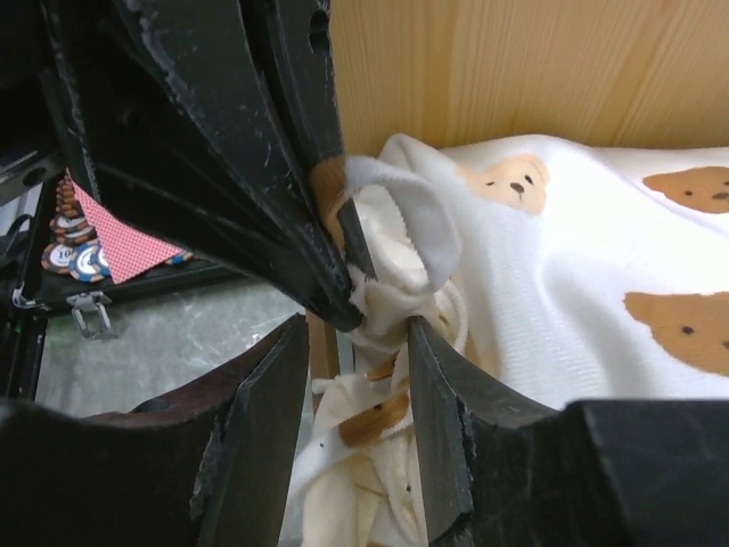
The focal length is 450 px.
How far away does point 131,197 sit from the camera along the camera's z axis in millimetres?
118

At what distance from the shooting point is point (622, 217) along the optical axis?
0.16 meters

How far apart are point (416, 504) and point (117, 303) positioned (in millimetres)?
307

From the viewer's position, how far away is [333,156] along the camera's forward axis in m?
0.11

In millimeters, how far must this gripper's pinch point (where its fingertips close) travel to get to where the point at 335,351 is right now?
92

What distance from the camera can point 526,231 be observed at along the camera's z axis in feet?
0.49

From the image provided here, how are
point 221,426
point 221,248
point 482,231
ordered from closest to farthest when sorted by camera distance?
point 221,426, point 221,248, point 482,231

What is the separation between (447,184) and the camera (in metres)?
0.17

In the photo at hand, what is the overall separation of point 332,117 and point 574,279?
0.09 meters

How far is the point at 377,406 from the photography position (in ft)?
0.54

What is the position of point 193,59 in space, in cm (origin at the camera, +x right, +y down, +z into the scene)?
(-3.0, -3.5, 7.3)

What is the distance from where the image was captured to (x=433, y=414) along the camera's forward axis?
0.09m

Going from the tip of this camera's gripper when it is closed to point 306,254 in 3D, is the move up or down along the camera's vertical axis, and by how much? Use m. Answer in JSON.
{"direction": "up", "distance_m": 0.023}

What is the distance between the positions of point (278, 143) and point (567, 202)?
0.363 ft

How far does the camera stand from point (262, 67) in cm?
9.0

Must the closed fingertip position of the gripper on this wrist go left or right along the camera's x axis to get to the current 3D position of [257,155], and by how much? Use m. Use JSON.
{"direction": "left", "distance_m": 0.018}

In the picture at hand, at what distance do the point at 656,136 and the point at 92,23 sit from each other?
0.26 metres

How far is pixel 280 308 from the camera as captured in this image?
1.148ft

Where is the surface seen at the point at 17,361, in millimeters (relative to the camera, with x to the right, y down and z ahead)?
(-272, 69, 338)

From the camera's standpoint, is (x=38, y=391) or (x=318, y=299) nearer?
(x=318, y=299)

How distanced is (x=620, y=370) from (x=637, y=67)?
15.0cm

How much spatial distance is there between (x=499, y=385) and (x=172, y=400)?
0.06 metres

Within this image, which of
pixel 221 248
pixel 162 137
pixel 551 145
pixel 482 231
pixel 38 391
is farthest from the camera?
pixel 38 391

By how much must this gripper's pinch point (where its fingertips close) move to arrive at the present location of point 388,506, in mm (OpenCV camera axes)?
(11, 69, 16)

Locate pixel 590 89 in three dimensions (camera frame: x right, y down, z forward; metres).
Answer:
(0.101, -0.085, 0.206)

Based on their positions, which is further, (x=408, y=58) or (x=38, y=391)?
(x=38, y=391)

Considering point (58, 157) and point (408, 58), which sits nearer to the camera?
point (58, 157)
